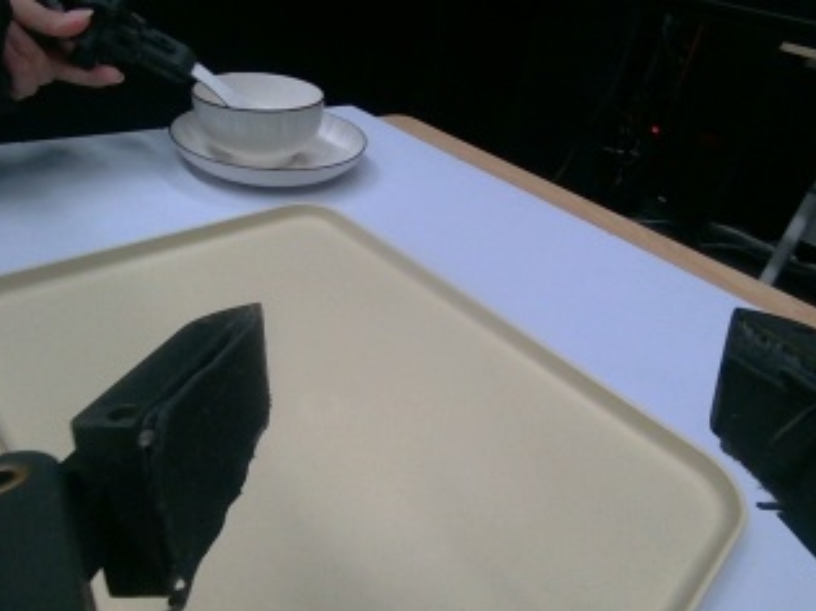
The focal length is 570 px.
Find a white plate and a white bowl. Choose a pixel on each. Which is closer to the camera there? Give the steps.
White plate: at (330, 156), depth ≈ 54.8 cm
White bowl: at (262, 130), depth ≈ 47.2 cm
Depths: 47.2 < 54.8
Closer to the camera: white bowl
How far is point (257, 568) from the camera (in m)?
0.224
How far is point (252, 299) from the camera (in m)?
0.365
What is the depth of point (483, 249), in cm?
46.9
